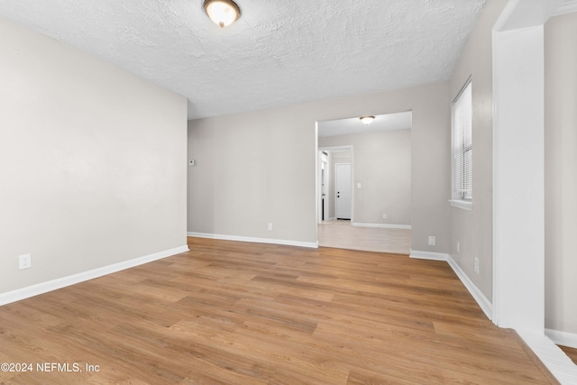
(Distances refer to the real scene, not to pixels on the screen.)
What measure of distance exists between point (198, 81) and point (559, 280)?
405 cm

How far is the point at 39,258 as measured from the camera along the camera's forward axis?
2.30 metres

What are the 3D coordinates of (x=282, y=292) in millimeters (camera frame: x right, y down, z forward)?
(-55, 935, 2293)

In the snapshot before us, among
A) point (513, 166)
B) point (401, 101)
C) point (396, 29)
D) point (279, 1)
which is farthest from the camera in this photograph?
point (401, 101)

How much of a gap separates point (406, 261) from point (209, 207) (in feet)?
12.0

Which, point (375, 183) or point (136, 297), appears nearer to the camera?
point (136, 297)

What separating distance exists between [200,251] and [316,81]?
10.1 feet

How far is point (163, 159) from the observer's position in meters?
3.57

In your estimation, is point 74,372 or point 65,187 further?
point 65,187

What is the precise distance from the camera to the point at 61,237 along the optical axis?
2.47 m

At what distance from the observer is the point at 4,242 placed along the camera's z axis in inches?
82.0

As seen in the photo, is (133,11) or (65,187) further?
(65,187)

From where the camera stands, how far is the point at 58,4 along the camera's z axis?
6.40 ft

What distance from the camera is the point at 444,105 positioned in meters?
3.33

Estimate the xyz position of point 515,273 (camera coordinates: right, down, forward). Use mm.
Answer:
(1477, 528, 1599)

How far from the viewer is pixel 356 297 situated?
219 centimetres

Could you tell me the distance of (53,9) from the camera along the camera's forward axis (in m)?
2.01

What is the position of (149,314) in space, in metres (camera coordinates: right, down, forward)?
(-1.07, 0.93, 1.88)

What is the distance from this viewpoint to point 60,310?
1.94m

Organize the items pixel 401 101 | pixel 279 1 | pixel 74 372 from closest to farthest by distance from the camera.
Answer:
pixel 74 372 < pixel 279 1 < pixel 401 101

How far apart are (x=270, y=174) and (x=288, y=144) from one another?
62cm

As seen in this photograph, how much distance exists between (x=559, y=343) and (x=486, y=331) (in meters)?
0.43

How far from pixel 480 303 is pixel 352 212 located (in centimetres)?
498
